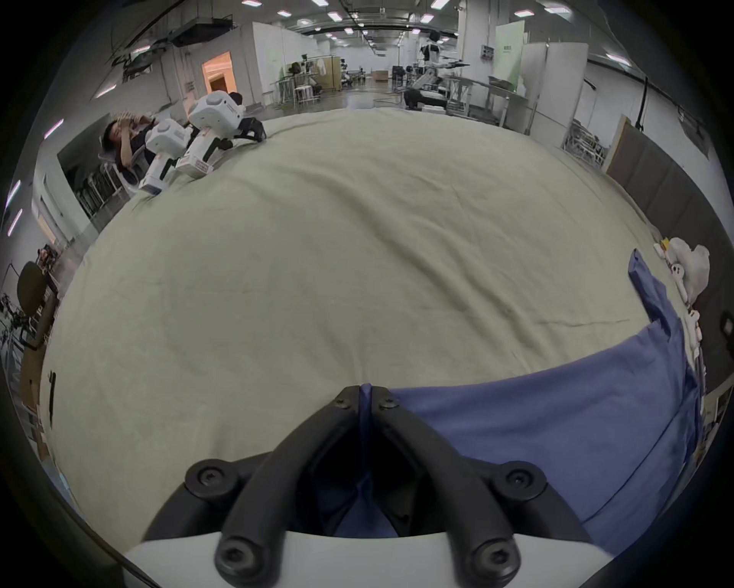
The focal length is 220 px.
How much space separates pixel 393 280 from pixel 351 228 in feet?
0.218

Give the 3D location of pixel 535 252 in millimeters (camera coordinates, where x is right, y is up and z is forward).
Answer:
(169, 42, 173)

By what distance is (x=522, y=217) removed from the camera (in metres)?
0.204

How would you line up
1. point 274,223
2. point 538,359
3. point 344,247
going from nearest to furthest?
point 538,359, point 344,247, point 274,223

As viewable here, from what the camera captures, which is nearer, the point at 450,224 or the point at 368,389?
the point at 368,389

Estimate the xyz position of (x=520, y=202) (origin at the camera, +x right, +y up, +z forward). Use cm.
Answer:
(20.3, 12.3, 22.5)

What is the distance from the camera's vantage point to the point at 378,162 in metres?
0.270

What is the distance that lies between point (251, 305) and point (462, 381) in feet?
0.493

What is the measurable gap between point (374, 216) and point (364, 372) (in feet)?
0.463

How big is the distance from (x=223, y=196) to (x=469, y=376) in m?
0.355

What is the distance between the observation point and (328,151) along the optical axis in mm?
304

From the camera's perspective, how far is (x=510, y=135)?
477mm

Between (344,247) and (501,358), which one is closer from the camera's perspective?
(501,358)

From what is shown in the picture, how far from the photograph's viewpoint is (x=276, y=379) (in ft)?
0.379

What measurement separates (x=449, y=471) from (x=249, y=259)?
0.196m

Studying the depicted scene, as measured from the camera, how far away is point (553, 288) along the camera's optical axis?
149mm

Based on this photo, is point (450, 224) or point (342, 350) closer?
point (342, 350)

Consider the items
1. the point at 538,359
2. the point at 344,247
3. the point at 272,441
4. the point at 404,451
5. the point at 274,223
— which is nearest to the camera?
the point at 404,451

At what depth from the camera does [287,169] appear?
27.0 centimetres

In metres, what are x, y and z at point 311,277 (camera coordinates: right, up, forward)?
(-0.041, 0.013, 0.157)

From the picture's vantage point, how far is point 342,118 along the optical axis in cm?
46.7

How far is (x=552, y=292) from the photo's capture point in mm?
147

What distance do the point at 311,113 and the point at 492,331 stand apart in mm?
807
